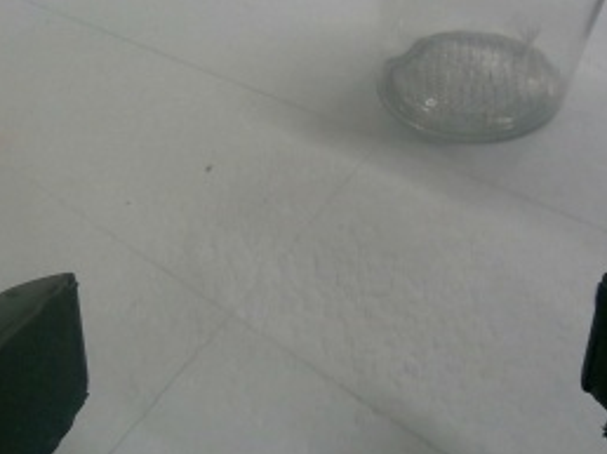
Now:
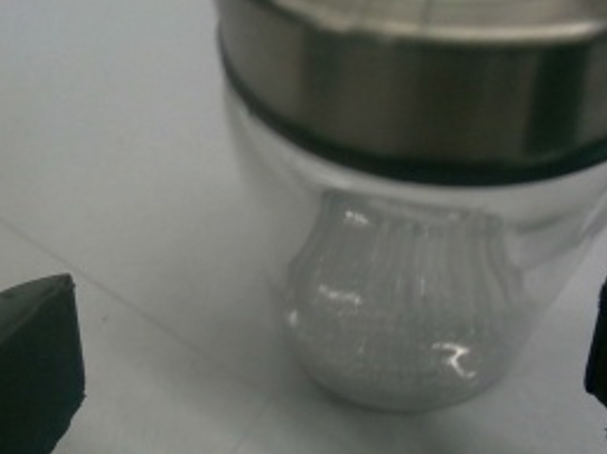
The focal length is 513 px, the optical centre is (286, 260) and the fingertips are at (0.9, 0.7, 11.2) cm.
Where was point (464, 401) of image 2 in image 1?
[518, 136]
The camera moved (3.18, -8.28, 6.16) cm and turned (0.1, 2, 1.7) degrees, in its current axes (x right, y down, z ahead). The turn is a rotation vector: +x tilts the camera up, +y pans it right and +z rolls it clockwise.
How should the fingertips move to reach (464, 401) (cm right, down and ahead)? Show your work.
Same point in image 1: (518, 136)
Lens distortion: small
With the camera's turn undone = (518, 136) rotated by (-0.1, -2, -1.7) degrees = (493, 132)
Parallax in y = 132 − 401 = -269 px
Pixels from centre = 132 − 260 = -128 px
Depth = (focal length × move down − pixels from centre × move ahead) ÷ parallax = (513 × (-8.28) − (-128) × 6.16) ÷ (-269) = (-4247.64 − (-788.48)) ÷ (-269) = -3459.16 ÷ (-269) = 12.9 cm
Right of the camera = (x − centre x) × depth ÷ focal length = (464 − 286) × 12.9 ÷ 513 = 4.5 cm
Down from the camera = (y − centre y) × depth ÷ focal length = (401 − 260) × 12.9 ÷ 513 = 3.5 cm
Offset = (right, down, depth) − fingertips = (4.5, 3.5, 12.9) − (0.9, 0.7, 11.2) = (3.6, 2.8, 1.7) cm
Between the fingers? no
